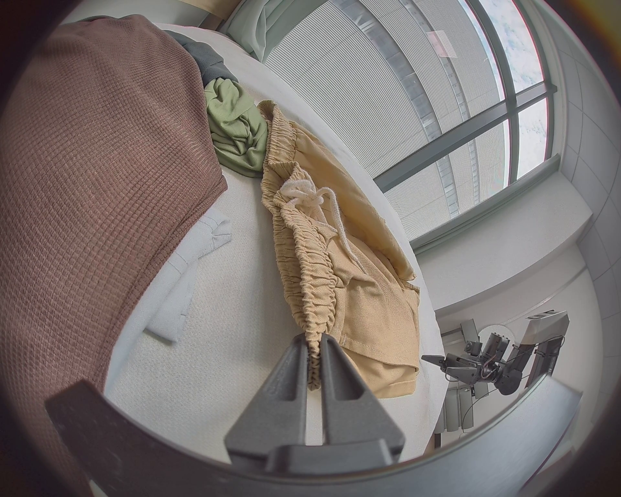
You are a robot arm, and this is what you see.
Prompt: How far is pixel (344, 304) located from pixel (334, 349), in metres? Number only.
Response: 0.036

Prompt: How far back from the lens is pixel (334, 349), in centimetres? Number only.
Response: 6.8

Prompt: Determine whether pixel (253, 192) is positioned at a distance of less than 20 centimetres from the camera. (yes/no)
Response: yes

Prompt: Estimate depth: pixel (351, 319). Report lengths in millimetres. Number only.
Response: 105

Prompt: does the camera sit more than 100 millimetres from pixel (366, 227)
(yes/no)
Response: yes

